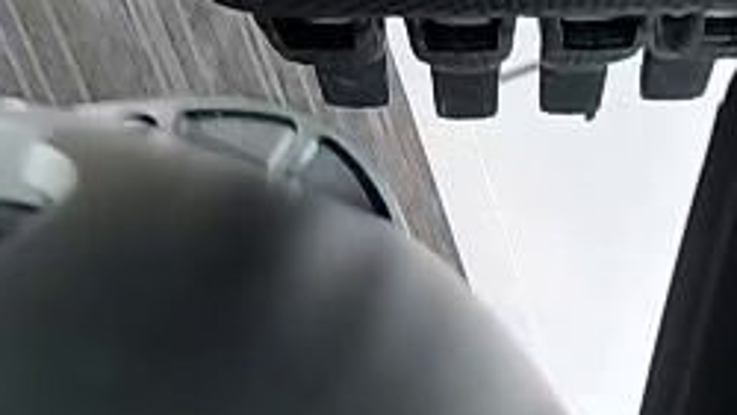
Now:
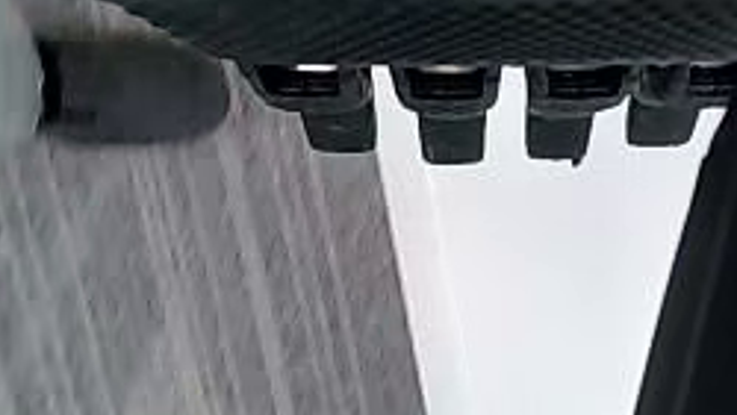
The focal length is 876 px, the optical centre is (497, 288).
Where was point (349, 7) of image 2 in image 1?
on the gripper
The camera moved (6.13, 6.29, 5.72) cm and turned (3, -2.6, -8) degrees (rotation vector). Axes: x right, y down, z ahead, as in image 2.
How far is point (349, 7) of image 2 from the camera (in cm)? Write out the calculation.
Same point in image 1: it moves with the camera, so can't triangulate
Estimated depth ≈ 6.8 cm
